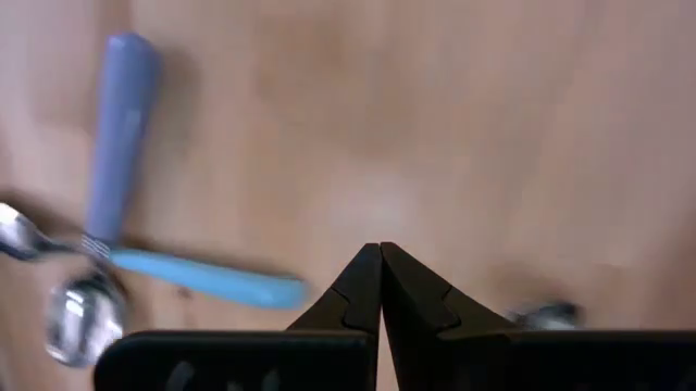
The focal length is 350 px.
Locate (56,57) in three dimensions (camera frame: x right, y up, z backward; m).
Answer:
(-0.101, 0.049, -0.120)

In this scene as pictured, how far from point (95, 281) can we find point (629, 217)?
0.730 ft

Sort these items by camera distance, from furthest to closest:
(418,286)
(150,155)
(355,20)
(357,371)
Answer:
(150,155) > (355,20) > (418,286) > (357,371)

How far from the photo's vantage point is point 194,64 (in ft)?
0.390

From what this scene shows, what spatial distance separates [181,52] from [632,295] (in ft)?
0.654

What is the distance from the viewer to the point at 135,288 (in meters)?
0.160

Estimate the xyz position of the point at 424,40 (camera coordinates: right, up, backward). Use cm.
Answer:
(2.4, 5.0, -11.2)

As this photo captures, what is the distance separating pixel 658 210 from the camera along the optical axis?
130 millimetres

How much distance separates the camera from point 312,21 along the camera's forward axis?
0.365 ft

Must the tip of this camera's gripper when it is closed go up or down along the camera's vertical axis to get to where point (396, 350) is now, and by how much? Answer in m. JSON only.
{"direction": "down", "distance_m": 0.017}

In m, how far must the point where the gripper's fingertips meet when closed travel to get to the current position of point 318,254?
0.045

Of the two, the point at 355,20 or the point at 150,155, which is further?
the point at 150,155

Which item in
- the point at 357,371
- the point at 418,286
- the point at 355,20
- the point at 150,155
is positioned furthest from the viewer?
the point at 150,155

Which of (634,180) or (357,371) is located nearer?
(357,371)

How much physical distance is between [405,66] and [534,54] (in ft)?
0.135

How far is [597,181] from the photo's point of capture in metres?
0.127

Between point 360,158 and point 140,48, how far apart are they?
8.0 centimetres

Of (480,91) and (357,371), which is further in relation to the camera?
(480,91)

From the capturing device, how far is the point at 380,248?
0.329 feet

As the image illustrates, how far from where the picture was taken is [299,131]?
126 millimetres

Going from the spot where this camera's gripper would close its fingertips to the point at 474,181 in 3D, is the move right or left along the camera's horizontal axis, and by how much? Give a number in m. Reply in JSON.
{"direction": "right", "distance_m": 0.036}

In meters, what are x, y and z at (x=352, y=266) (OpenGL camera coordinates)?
(0.001, -0.017, -0.086)

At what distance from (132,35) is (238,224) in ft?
0.245

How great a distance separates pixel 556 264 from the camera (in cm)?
14.2

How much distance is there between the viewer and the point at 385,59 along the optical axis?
115 millimetres

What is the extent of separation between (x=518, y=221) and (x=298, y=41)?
0.103 meters

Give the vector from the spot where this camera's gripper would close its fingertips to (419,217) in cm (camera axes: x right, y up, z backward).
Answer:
(1.7, 1.2, -2.8)
